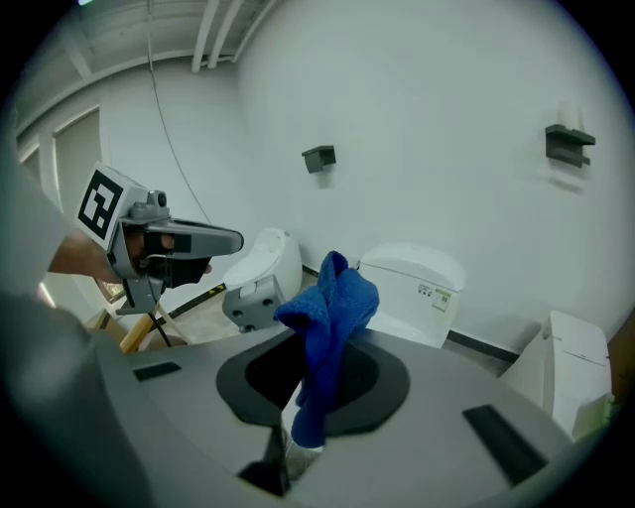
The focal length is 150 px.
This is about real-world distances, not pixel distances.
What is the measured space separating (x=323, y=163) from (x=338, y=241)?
0.518 m

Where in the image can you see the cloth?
(328, 310)

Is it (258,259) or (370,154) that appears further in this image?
(258,259)

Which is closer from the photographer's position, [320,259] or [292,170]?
[292,170]

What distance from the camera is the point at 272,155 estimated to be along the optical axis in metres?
1.119

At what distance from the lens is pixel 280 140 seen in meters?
0.976

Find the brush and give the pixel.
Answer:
(250, 299)

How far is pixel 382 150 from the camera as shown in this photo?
1.872 feet

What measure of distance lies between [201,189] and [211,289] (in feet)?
3.551

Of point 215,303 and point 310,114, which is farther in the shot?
point 215,303

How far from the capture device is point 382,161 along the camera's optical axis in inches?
23.50

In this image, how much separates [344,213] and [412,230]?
0.408 meters

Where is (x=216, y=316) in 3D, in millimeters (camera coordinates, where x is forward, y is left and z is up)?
(1222, 996, -604)

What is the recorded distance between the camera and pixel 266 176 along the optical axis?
1.312 meters

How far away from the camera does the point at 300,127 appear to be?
802 mm

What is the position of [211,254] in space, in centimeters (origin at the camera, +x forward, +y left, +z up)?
(14.1, 11.6, -0.1)

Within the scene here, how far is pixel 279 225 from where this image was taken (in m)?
1.531

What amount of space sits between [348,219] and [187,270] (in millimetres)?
854

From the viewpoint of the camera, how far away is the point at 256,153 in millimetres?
1268
